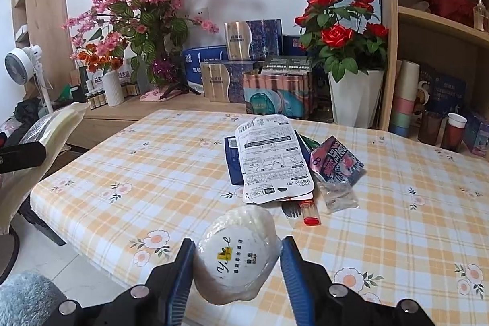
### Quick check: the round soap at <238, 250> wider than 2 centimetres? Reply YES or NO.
YES.

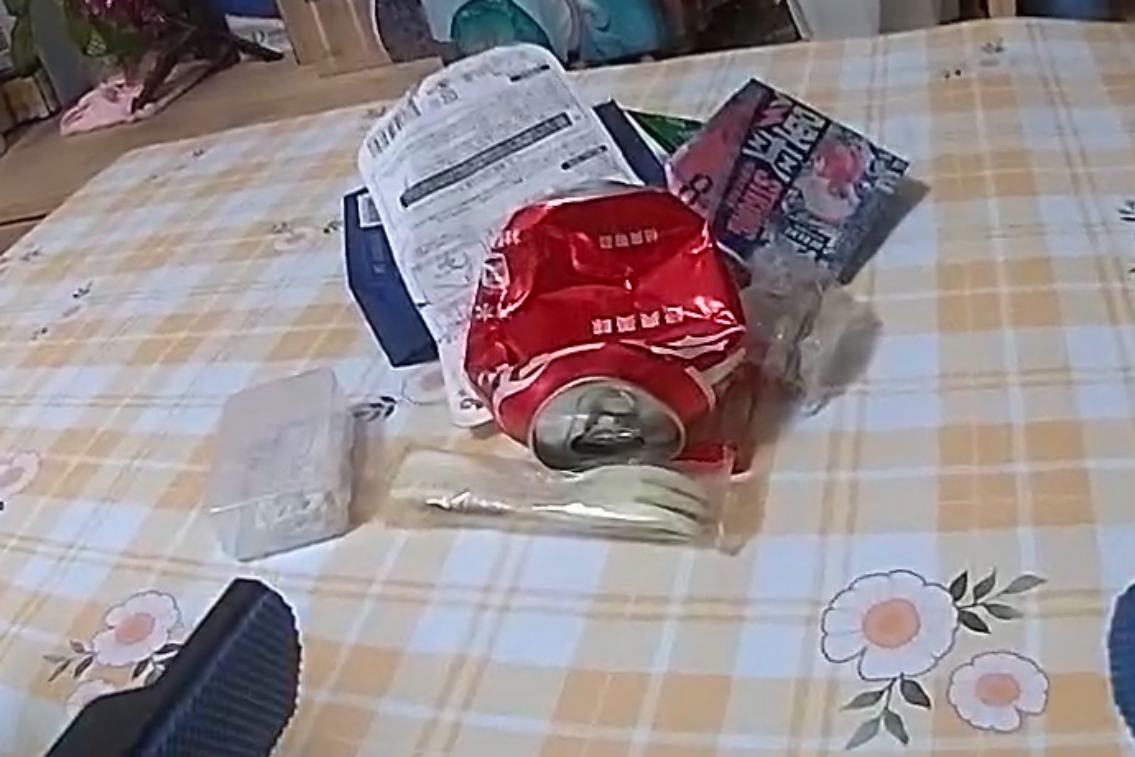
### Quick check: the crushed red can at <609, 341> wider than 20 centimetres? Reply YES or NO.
NO.

